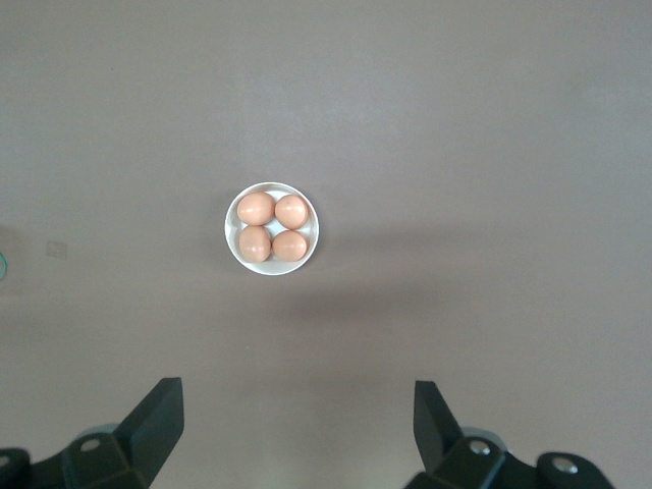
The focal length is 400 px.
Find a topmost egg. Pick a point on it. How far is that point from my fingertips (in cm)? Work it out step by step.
Where the fingertips would meet: at (302, 389), depth ~ 16.4 cm
Topmost egg: at (257, 206), depth ~ 49.3 cm
Ahead = object depth - fingertip depth = 49.3 - 16.4 = 32.9 cm
Right of the fingertips ~ -7.8 cm
Down from the fingertips ~ -10.9 cm
Straight-line distance = sqrt(ahead**2 + right**2 + down**2) = sqrt(32.9**2 + (-7.8)**2 + (-10.9)**2) = 35.5 cm
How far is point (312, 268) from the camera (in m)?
0.557
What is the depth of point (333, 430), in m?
0.607
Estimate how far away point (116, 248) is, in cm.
55.4
